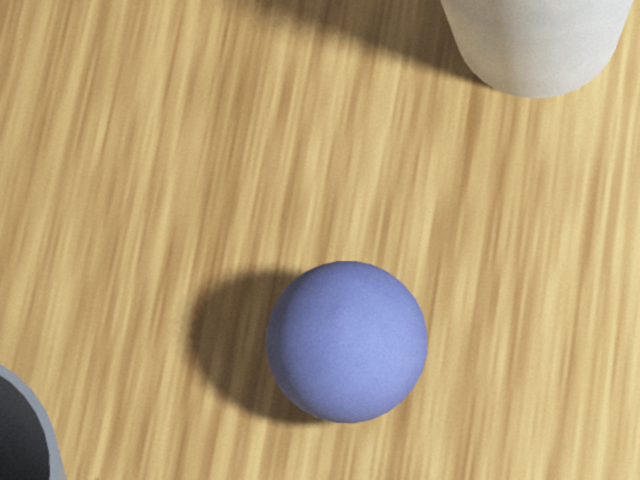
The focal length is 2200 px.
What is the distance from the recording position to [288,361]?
2.462ft

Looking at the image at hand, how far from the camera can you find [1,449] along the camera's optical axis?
29.47 inches

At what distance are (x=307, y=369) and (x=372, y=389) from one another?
2.3 centimetres

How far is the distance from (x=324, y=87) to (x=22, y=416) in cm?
20.2

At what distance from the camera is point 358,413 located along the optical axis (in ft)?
2.476

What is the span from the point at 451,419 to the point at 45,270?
0.534 feet

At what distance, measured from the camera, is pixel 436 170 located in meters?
0.824

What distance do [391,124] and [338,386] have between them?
0.130 m

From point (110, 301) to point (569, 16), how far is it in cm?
20.0

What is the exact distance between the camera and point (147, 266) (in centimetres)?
81.9

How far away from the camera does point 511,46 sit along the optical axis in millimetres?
783

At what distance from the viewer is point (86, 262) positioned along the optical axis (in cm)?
82.2

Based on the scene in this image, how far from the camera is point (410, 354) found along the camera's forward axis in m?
0.752

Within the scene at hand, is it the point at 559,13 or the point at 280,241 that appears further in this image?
the point at 280,241

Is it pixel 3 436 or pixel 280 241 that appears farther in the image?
pixel 280 241

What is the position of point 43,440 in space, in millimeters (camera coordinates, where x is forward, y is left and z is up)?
(701, 88, -64)

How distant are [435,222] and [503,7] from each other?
0.101 meters

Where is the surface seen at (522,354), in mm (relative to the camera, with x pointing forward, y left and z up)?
(792, -73, -41)

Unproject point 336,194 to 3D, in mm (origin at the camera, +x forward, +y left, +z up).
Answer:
(824, -6, 17)

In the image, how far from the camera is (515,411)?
30.85 inches
